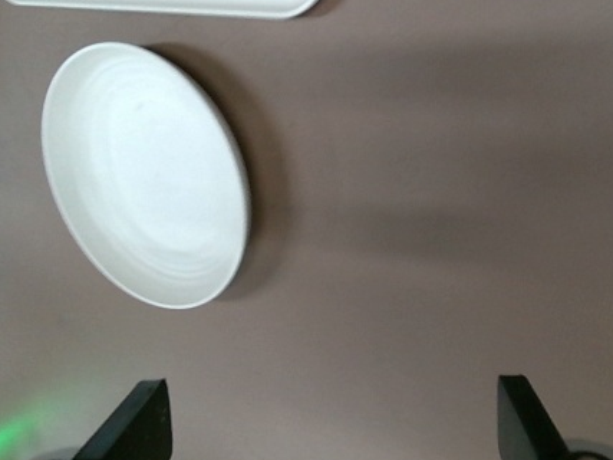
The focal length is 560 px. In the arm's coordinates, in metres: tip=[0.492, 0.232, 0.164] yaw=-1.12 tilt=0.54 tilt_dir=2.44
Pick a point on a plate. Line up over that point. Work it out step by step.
Plate: at (145, 174)
Where the gripper would land: (497, 205)
Error right in the image ≈ -0.270 m
Error up in the image ≈ -0.018 m (as if seen from straight overhead; perspective puts the point's pixel above the landing spot)
Image right, in the arm's axes = (cos(yaw), sin(yaw)) = (cos(-1.12), sin(-1.12)) = (0.436, -0.900)
Image up, in the arm's axes = (-sin(yaw), cos(yaw)) = (0.900, 0.436)
Move = error right × image right + error up × image up = -0.270 × (0.436, -0.900) + (-0.018) × (0.900, 0.436) = (-0.134, 0.235) m
Target = tip + move = (0.492, 0.232) + (-0.134, 0.235) = (0.358, 0.467) m
Length of the move = √((-0.134)² + 0.235²) = 0.271 m
Already lined up (within 0.02 m)? 0.271 ≥ 0.02, so no
